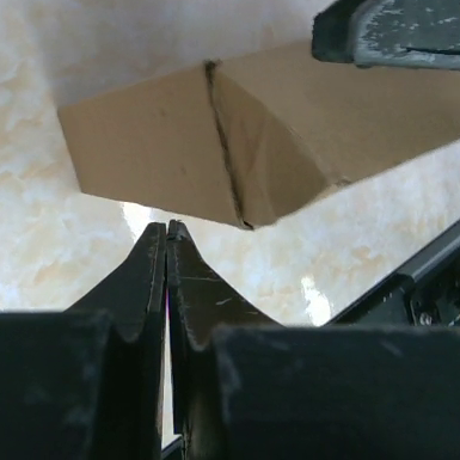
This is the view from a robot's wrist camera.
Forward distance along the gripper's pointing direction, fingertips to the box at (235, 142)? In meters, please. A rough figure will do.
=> 0.02 meters in the pointing direction.
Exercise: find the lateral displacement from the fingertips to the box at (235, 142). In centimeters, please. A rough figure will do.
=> Close to 2 centimeters right.
